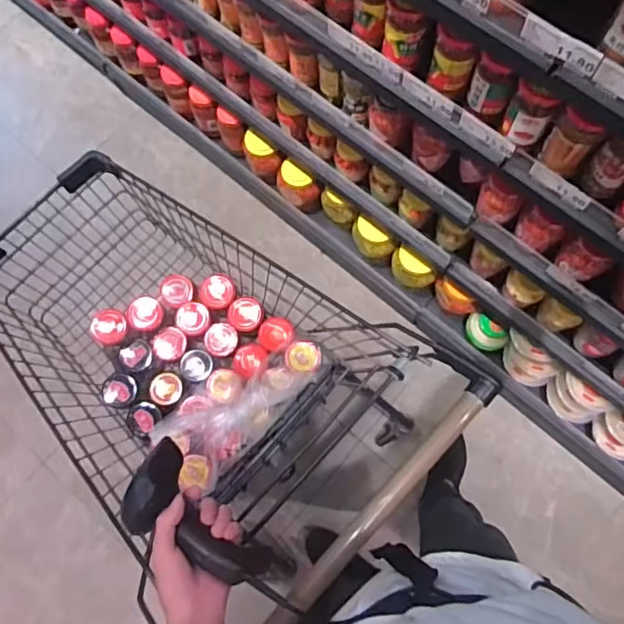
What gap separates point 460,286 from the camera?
4.073ft

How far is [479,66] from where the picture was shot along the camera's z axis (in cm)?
74.3

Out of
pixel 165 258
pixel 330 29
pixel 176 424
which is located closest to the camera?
pixel 330 29

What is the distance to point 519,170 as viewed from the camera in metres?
0.797

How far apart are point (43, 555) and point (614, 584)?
1.357 meters

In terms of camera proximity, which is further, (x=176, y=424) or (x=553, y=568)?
(x=553, y=568)

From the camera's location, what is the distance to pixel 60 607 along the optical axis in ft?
4.362

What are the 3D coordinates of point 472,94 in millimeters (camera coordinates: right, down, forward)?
(226, -306, 783)

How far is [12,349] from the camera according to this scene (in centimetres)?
85.8

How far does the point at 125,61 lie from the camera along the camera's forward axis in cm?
155.3

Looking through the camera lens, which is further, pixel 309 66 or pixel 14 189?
pixel 14 189

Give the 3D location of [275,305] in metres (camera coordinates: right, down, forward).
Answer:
(-0.069, -0.012, 1.058)

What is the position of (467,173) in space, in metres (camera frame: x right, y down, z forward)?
(0.275, -0.245, 0.983)

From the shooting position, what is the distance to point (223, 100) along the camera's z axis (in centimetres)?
139.4

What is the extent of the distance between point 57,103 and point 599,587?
81.54 inches

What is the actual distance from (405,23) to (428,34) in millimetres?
36

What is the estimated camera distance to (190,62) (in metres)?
1.385

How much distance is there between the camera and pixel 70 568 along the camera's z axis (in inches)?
53.36

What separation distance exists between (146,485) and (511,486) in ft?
3.674

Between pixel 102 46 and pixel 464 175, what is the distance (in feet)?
3.825

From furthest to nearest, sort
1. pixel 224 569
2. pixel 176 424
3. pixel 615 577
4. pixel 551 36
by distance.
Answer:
pixel 615 577
pixel 176 424
pixel 551 36
pixel 224 569

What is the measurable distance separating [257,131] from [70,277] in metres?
0.592

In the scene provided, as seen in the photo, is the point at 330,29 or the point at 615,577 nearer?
the point at 330,29
